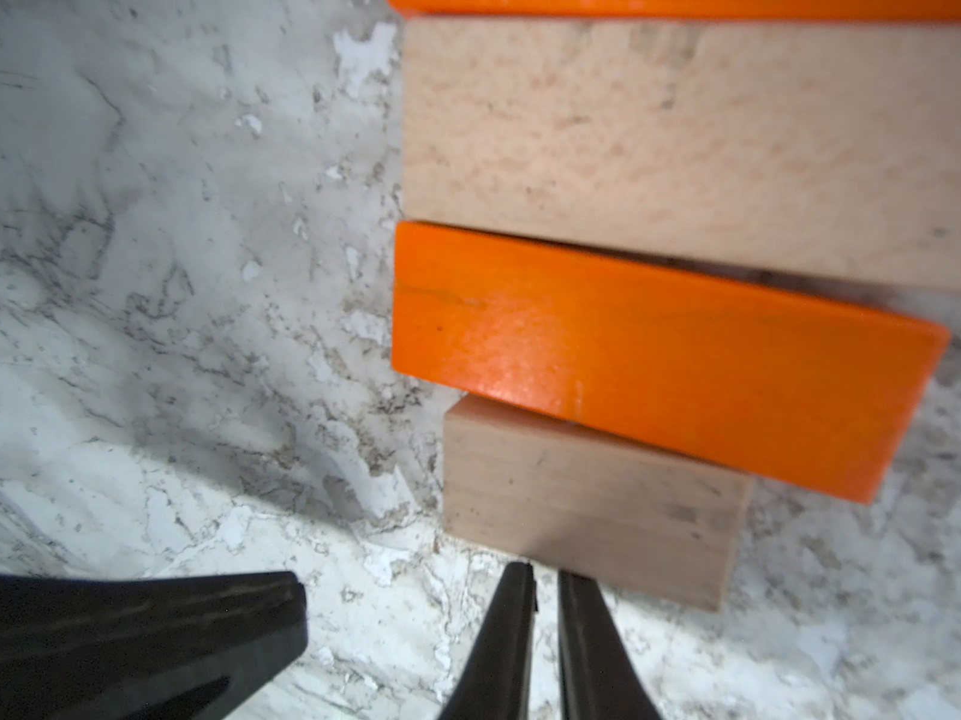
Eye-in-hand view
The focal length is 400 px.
Q: how wide would u say the orange bar is
(Unit: cm)
A: 2.8 centimetres.
Q: How far away from the viewer does the orange bar sit, in cm?
A: 6.8 centimetres.
